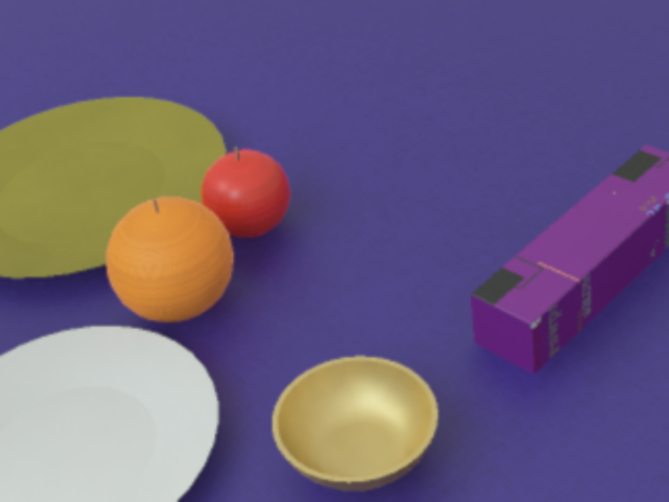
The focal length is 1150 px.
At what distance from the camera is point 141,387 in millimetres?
713

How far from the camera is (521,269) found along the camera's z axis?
0.704m

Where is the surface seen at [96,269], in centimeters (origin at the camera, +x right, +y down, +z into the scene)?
(-17.1, 1.3, 82.1)

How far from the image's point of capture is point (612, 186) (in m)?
0.756

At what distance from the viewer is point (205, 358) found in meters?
0.736

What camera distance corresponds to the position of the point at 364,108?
944mm

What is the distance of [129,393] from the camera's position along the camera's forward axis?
0.714 metres

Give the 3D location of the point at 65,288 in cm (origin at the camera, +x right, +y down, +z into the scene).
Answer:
(-19.1, 2.6, 80.8)

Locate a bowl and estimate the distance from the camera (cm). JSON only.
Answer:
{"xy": [356, 422], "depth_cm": 67.4}

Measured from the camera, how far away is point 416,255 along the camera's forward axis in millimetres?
790

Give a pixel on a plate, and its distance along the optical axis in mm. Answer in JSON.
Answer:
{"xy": [67, 184], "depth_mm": 904}

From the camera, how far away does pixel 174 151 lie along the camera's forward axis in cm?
91.4
